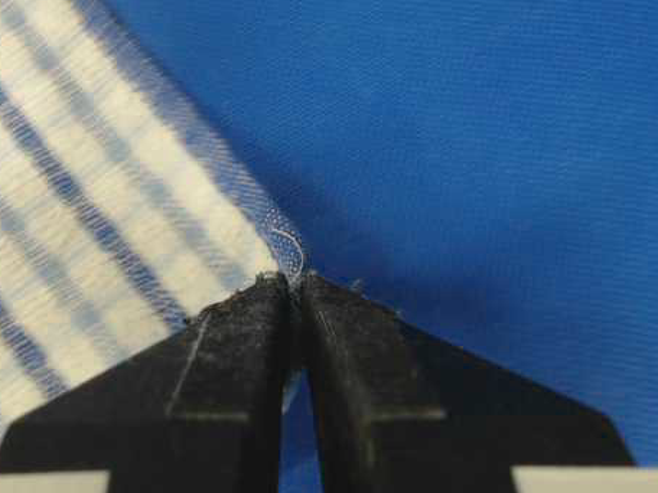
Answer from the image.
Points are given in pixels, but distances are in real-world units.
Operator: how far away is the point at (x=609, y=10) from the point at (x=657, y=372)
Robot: 0.070 m
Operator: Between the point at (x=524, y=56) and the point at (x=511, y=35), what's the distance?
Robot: 0.005 m
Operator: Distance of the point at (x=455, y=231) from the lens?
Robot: 0.178 m
